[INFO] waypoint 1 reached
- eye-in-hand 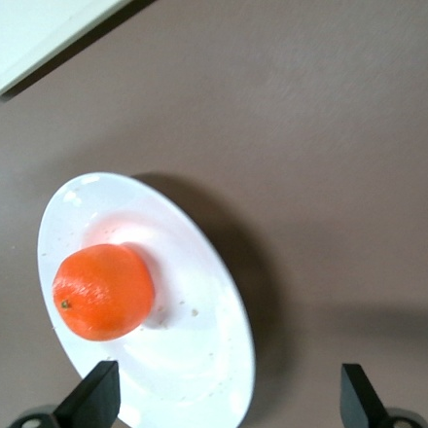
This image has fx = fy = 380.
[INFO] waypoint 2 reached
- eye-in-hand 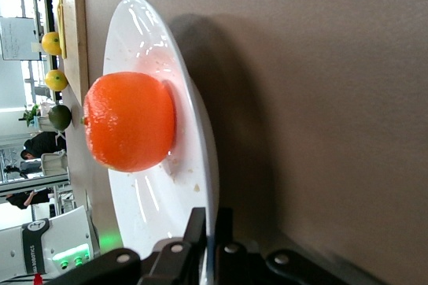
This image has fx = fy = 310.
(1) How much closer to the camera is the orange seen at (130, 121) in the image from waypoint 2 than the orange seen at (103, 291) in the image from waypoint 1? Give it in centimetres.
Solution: 7.1cm
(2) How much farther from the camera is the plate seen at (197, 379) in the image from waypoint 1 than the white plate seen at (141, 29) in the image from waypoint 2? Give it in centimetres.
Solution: 8.1cm
